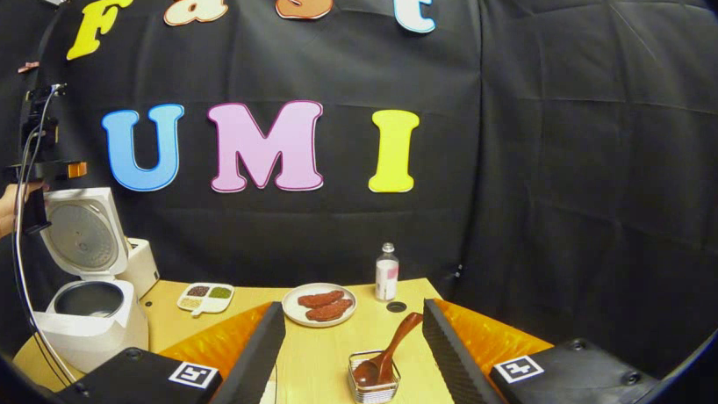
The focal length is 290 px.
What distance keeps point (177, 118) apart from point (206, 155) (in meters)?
0.180

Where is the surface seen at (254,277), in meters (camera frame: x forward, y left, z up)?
(0.916, 0.366, -0.311)

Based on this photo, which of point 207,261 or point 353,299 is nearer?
point 353,299

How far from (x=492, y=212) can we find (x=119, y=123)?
4.553 feet

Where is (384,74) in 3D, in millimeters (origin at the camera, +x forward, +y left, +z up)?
(848, -87, 481)

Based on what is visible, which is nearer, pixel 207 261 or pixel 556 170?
pixel 556 170

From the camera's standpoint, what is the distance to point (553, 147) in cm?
73.7

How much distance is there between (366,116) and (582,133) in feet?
2.331

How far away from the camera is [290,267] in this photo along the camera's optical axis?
0.935m

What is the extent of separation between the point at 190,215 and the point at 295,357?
61.1 cm

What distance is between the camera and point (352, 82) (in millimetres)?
832

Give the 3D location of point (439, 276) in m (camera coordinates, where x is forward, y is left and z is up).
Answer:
(1.090, -0.329, -0.350)

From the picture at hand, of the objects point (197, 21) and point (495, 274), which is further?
point (495, 274)

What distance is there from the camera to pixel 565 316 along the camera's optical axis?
67.6cm

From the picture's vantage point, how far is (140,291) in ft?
2.079

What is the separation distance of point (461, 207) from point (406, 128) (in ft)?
1.328

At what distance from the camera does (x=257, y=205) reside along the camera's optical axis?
86.2cm

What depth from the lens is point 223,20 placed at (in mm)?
671

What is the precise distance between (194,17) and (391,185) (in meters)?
0.986

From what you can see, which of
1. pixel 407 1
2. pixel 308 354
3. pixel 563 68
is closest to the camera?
pixel 308 354

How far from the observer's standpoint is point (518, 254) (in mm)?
872

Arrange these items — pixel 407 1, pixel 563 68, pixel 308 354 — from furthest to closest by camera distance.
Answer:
1. pixel 407 1
2. pixel 563 68
3. pixel 308 354

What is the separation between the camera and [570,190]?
0.695 m
